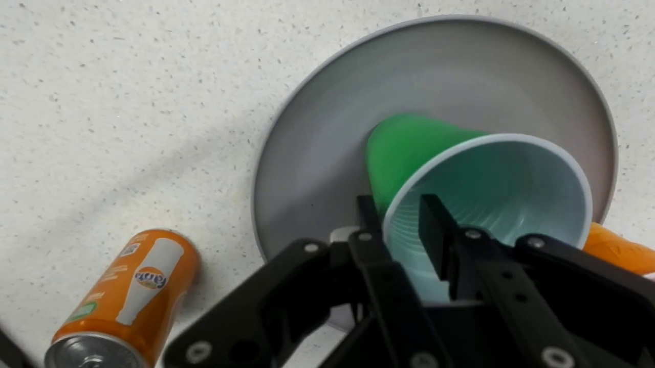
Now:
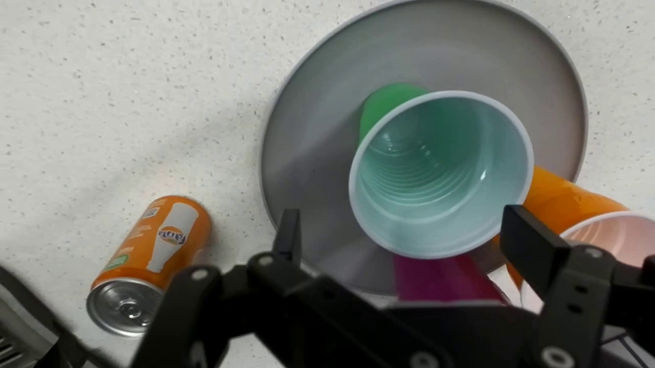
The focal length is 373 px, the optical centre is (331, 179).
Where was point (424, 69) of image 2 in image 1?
[435, 96]
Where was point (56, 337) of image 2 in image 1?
out of view
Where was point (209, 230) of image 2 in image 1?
[196, 267]
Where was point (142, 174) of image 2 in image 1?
[123, 205]
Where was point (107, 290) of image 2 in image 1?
[70, 345]
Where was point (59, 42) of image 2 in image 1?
[34, 62]
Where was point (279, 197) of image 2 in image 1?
[273, 233]
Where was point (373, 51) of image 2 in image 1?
[379, 76]
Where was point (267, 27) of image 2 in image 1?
[263, 50]
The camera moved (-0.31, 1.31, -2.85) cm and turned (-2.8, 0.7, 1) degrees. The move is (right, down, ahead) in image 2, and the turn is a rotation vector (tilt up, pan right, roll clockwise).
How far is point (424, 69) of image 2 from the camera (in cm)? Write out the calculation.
Match in image 1: (435, 96)
Lens distortion: small
With the camera's turn undone = (435, 96) rotated by (2.8, -0.7, -1) degrees = (430, 75)
Shift in x = 430 - 424 = 6 px, too small to triangulate
Depth: about 28.0 cm
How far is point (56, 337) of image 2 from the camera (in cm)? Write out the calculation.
Match in image 1: out of view, so can't triangulate
Depth: about 35.6 cm
